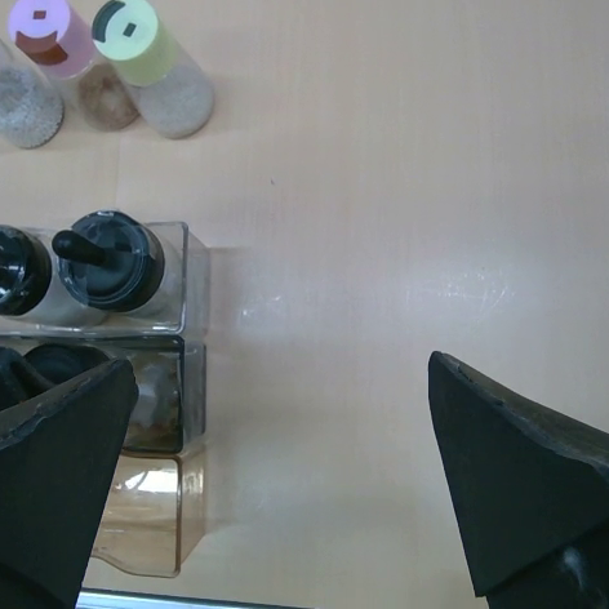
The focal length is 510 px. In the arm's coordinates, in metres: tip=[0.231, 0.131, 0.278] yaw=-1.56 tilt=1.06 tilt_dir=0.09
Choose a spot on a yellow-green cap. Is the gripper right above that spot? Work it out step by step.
Yellow-green cap: pixel (132, 38)
Going straight down, the gripper lands at: (337, 384)
Gap right in the picture ~ -0.123 m
Gap up in the picture ~ 0.223 m
Picture right, in the arm's axes = (cos(yaw), sin(yaw)) = (cos(-1.56), sin(-1.56)) = (0.011, -1.000)
Picture up, in the arm's axes = (-sin(yaw), cos(yaw)) = (1.000, 0.011)
Move = gap right * picture right + gap up * picture up = -0.123 * (0.011, -1.000) + 0.223 * (1.000, 0.011) = (0.222, 0.125) m
Target = tip + move = (0.231, 0.131) + (0.222, 0.125) = (0.453, 0.256) m
Distance to move = sqrt(0.222**2 + 0.125**2) = 0.255 m
Lined up (within 0.02 m)? 0.255 >= 0.02, so no
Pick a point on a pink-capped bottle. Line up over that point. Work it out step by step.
Pink-capped bottle: pixel (49, 31)
Going straight down, the gripper lands at: (337, 384)
Gap right in the picture ~ -0.181 m
Gap up in the picture ~ 0.235 m
Picture right, in the arm's axes = (cos(yaw), sin(yaw)) = (cos(-1.56), sin(-1.56)) = (0.011, -1.000)
Picture up, in the arm's axes = (-sin(yaw), cos(yaw)) = (1.000, 0.011)
Move = gap right * picture right + gap up * picture up = -0.181 * (0.011, -1.000) + 0.235 * (1.000, 0.011) = (0.233, 0.184) m
Target = tip + move = (0.231, 0.131) + (0.233, 0.184) = (0.464, 0.315) m
Distance to move = sqrt(0.233**2 + 0.184**2) = 0.297 m
Lined up to begin with (within 0.02 m)? 0.297 >= 0.02, so no
